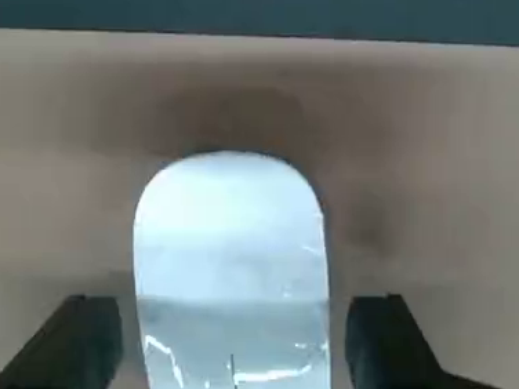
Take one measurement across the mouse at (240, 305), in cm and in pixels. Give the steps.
Physical size ≈ 5.8 cm
Endpoints: (138, 308), (328, 304)
Size in the image = √((328 − 138)² + (308 − 304)²) = 190 px
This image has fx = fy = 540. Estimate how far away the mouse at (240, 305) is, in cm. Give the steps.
Depth = focal length × physical size ÷ size in the image = 540 × 5.8 ÷ 190 = 16.5 cm
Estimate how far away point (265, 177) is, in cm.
15.0
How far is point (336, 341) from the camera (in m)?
0.18
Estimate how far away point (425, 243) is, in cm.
16.7
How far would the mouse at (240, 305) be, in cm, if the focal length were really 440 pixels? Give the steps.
Depth = focal length × physical size ÷ size in the image = 440 × 5.8 ÷ 190 = 13.4 cm
